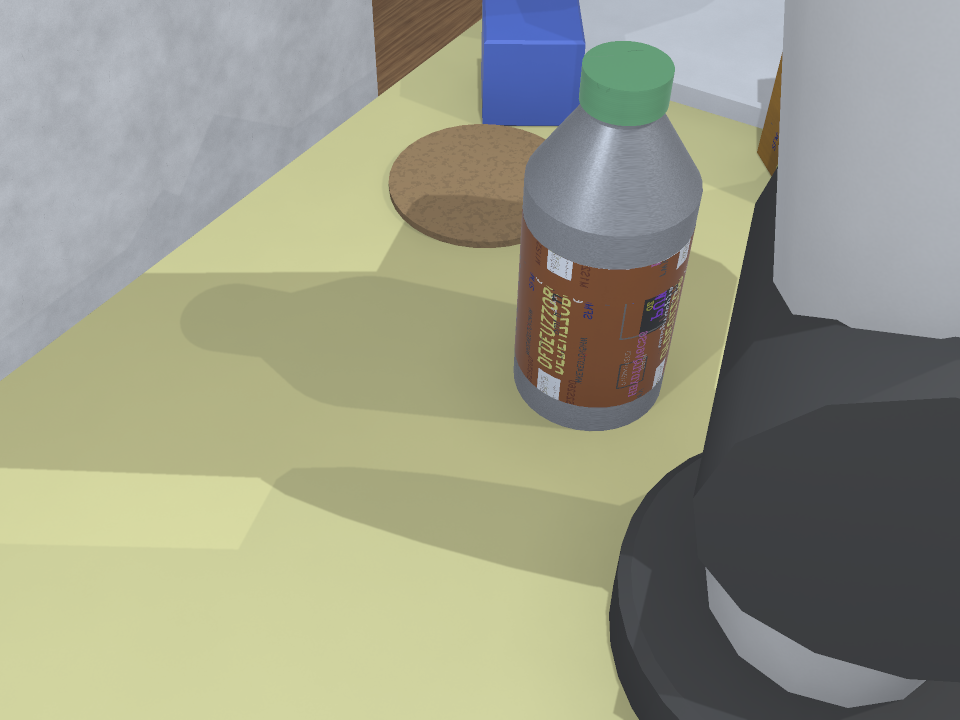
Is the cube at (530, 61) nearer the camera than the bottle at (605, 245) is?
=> No.
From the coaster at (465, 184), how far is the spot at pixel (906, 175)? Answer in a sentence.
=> It comes to 0.359 metres.
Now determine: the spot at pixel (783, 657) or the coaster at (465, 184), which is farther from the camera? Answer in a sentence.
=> The coaster at (465, 184) is farther.
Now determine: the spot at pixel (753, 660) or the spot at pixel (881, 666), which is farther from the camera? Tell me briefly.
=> The spot at pixel (753, 660), by depth.
